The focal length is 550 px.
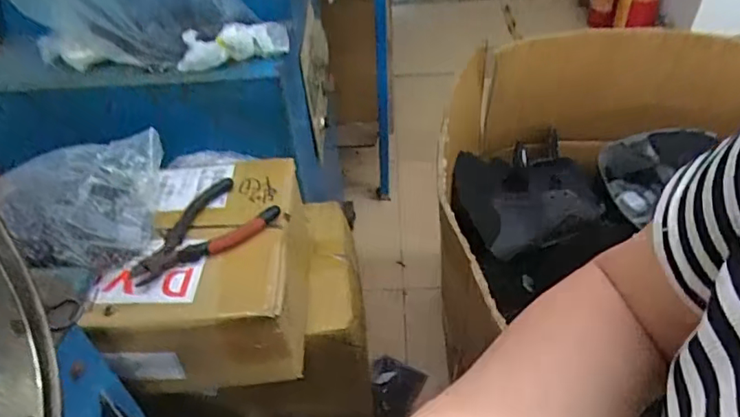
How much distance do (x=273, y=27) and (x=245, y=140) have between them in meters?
0.159

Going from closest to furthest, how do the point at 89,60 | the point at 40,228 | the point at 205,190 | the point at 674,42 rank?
the point at 40,228 → the point at 205,190 → the point at 89,60 → the point at 674,42

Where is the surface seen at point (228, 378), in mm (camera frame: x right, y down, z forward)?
(-146, 176, 568)

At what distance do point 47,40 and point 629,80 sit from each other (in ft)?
3.129

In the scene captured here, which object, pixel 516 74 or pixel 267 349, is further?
pixel 516 74

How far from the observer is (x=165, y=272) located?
0.534 metres

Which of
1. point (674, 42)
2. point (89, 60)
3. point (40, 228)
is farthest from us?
point (674, 42)

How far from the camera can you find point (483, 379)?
306 mm

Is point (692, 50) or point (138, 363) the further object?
point (692, 50)

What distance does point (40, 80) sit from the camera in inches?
26.97

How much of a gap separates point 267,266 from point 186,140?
296 mm

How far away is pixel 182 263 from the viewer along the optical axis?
0.539m

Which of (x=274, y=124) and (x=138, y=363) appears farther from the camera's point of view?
(x=274, y=124)

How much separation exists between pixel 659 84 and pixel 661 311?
889mm

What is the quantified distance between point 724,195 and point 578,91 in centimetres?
89.1

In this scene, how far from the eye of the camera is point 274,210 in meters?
0.575

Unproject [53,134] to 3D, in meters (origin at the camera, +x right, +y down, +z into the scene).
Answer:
(-0.420, -0.098, 0.728)

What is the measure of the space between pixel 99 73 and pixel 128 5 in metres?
0.123

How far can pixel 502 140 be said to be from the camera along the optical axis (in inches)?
47.42

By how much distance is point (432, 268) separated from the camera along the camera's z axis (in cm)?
140.4

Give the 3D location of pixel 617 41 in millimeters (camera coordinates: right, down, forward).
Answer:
(431, -290, 952)

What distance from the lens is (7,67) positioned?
2.200 feet

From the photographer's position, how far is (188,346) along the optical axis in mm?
521
